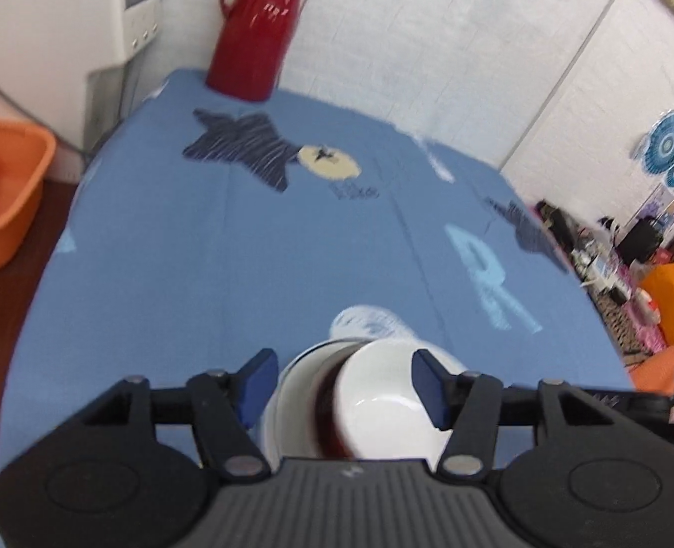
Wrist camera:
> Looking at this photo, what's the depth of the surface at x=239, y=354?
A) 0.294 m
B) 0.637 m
A
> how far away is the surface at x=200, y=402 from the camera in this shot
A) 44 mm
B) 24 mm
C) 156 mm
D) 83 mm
D
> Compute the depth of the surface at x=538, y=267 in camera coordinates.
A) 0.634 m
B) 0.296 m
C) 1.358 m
A
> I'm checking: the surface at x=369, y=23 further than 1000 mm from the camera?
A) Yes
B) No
B
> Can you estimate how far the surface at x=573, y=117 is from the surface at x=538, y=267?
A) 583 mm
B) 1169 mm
A
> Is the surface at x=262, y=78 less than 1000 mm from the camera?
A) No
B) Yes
B
